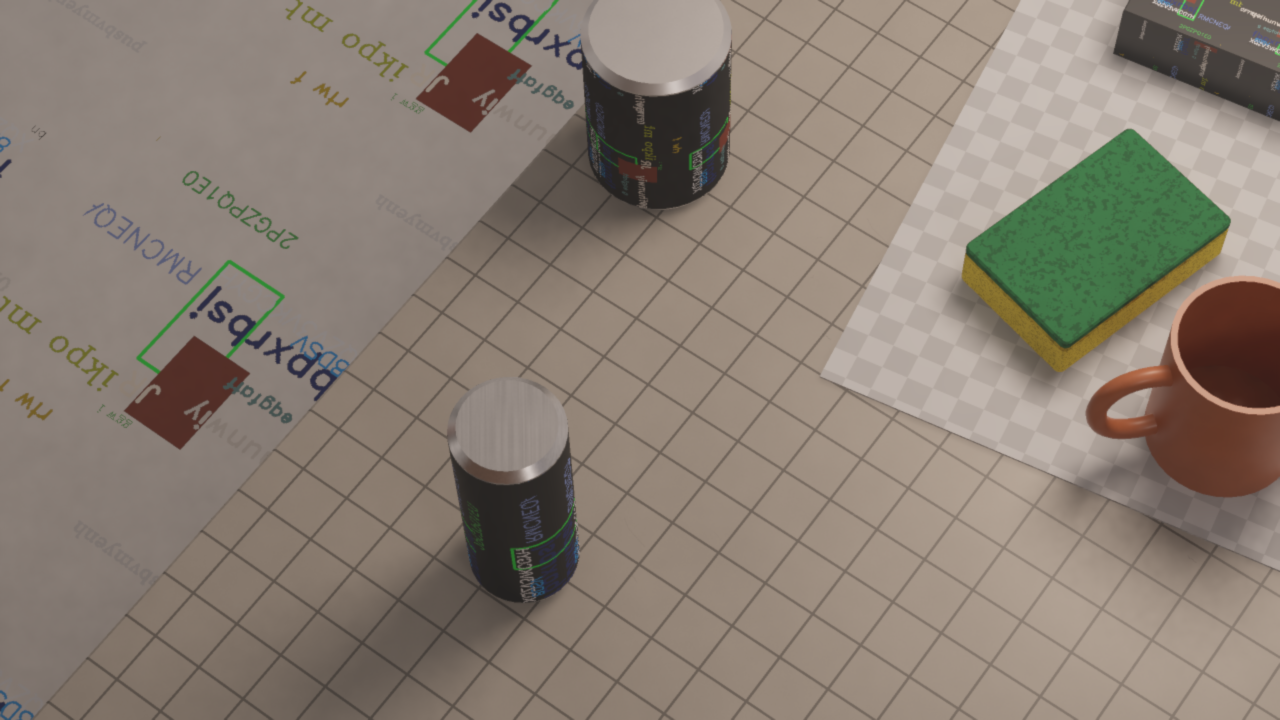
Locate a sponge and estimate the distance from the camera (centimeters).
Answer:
[1094, 249], 129.4 centimeters

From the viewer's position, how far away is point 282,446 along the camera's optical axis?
128.5cm

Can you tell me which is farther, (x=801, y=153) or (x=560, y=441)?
(x=801, y=153)

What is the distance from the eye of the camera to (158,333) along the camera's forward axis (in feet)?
7.356

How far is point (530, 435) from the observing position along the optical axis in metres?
1.133

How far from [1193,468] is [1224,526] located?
0.109ft

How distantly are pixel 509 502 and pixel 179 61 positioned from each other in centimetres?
133.7

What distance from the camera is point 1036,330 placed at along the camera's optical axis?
1.284m

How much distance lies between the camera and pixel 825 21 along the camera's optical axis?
1.406 metres

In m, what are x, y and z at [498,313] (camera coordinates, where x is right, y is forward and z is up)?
(-0.072, 1.320, 0.024)

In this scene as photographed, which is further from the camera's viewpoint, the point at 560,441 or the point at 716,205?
the point at 716,205

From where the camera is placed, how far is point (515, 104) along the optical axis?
2352mm

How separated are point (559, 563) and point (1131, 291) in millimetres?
314

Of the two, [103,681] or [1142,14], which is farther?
[1142,14]

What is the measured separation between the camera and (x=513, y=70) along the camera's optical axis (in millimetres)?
2371

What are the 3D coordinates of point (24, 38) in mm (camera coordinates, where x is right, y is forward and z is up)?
(-567, 2400, 296)

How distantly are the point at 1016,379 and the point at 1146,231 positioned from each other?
0.099 meters

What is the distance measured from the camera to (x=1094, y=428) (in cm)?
123.8
